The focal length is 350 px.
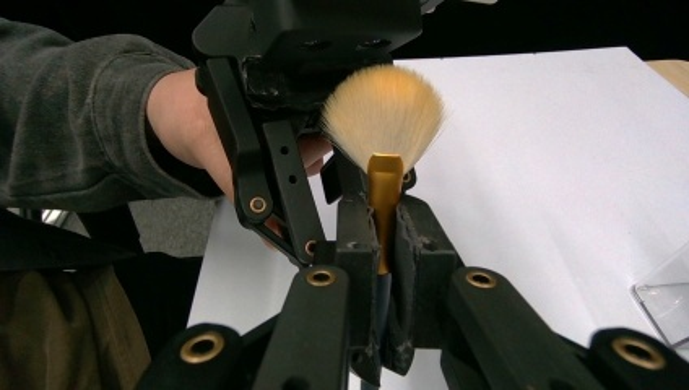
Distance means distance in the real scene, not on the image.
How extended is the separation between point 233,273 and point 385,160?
0.211m

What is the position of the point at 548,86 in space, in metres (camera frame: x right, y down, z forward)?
(0.242, -0.128, 0.416)

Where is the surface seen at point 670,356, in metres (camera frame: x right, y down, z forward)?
(0.049, 0.024, 0.053)

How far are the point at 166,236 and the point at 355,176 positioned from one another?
1078 millimetres

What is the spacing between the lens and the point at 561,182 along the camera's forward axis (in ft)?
1.042

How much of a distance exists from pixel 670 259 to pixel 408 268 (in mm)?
294

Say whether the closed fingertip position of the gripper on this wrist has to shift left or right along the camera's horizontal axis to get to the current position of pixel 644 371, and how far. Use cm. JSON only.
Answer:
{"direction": "right", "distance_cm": 3.4}

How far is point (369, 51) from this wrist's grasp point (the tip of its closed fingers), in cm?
6.9

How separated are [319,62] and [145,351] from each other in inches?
12.96

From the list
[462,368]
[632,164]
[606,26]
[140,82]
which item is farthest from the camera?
[606,26]

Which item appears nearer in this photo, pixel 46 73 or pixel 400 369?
pixel 400 369

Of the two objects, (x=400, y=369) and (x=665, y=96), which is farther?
(x=665, y=96)

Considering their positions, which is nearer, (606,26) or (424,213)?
(424,213)

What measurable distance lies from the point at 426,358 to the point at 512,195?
165 millimetres

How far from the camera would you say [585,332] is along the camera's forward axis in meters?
0.230

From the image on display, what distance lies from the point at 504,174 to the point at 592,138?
0.368ft

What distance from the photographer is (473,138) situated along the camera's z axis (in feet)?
1.187

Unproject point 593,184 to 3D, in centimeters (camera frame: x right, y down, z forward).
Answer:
(22.4, -0.9, 31.5)

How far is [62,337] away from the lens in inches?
11.06

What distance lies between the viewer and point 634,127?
363 mm

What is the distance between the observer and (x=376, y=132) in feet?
0.332

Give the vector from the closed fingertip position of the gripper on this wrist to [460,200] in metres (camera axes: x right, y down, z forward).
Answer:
(0.093, -0.002, 0.196)

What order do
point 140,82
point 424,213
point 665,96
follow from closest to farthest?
point 424,213
point 140,82
point 665,96

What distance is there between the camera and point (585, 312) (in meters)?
0.238

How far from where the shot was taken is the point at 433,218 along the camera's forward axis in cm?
8.9

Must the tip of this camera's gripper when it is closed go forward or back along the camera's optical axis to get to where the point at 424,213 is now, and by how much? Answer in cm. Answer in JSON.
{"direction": "back", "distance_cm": 2.1}

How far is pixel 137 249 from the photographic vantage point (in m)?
0.511
